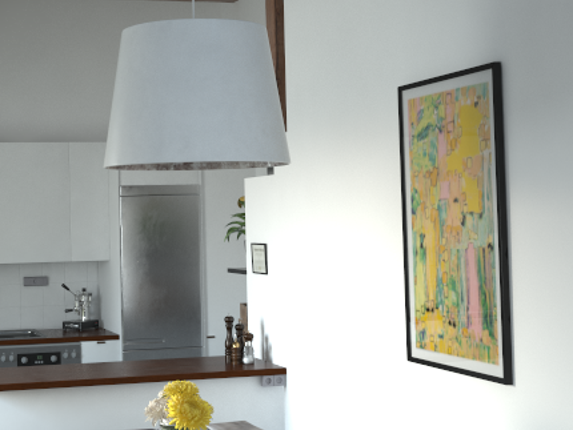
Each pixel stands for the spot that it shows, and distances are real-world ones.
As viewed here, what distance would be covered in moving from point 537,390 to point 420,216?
1.01 meters

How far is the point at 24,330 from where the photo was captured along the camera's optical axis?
358 inches

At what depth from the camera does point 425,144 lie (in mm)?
4932

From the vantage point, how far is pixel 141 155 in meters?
4.09

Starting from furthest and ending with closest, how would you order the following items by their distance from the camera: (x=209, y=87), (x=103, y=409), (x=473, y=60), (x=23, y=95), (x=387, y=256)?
1. (x=23, y=95)
2. (x=103, y=409)
3. (x=387, y=256)
4. (x=473, y=60)
5. (x=209, y=87)

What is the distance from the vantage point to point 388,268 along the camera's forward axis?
17.6 feet

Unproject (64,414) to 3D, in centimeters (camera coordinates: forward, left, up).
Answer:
(625, 118, -106)

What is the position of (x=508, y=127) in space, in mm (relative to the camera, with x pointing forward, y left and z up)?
(4388, -804, 322)

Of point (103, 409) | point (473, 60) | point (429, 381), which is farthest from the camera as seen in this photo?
point (103, 409)

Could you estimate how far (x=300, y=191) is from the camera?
637cm

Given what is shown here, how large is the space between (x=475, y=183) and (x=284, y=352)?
2.39 metres

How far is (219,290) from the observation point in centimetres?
894

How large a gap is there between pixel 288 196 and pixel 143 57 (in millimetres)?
2488

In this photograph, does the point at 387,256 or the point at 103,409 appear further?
the point at 103,409

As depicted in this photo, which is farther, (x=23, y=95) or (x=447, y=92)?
(x=23, y=95)

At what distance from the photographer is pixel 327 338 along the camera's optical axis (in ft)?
19.9

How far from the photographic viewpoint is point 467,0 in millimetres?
4645

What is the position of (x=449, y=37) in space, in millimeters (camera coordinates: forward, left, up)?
(4779, -649, 709)

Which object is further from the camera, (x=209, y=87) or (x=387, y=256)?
(x=387, y=256)

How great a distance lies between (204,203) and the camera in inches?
350

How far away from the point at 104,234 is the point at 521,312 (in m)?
5.09

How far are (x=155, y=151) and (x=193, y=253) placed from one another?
4.80m

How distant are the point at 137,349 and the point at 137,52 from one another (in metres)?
4.81
